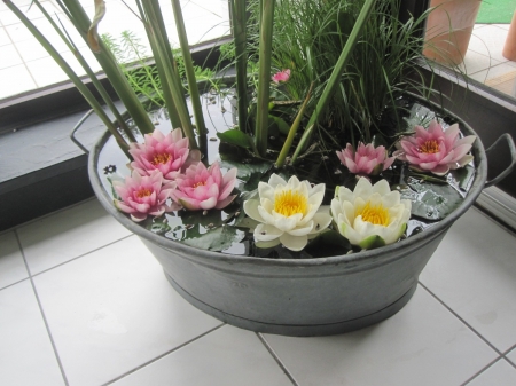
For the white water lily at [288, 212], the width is 0.123 m.
